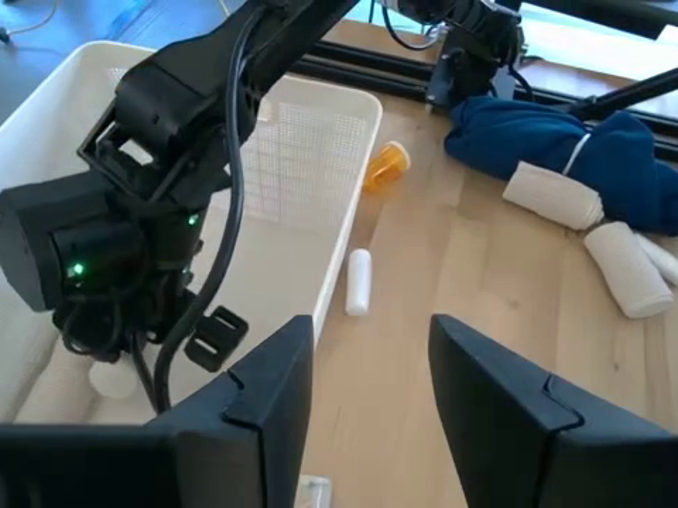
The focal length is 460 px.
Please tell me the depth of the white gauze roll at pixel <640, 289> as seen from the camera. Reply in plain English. The white gauze roll at pixel <640, 289> sits about 506 mm away.
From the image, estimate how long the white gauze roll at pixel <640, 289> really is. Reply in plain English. Best guess, 115 mm.
